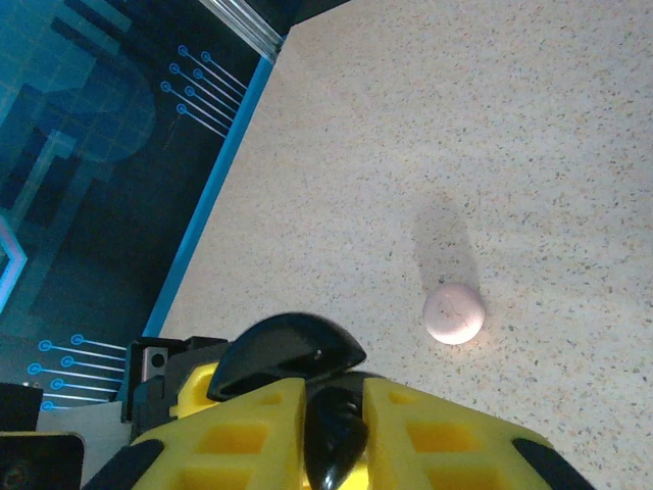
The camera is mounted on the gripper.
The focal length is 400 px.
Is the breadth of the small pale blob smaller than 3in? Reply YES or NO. YES
